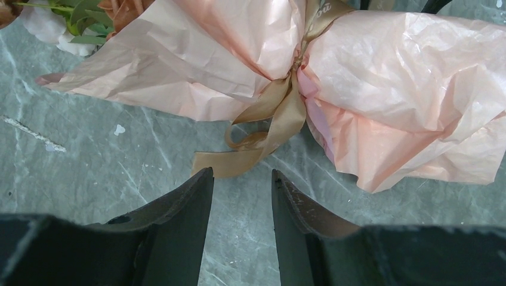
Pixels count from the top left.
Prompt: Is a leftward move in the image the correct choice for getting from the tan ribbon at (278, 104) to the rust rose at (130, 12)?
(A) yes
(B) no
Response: (A) yes

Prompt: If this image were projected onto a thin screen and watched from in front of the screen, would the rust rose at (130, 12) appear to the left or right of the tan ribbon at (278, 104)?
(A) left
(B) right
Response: (A) left

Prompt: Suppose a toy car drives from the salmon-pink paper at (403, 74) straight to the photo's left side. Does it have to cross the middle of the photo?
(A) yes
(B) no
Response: (A) yes

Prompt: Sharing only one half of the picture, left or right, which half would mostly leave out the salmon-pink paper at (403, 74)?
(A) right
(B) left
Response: (B) left

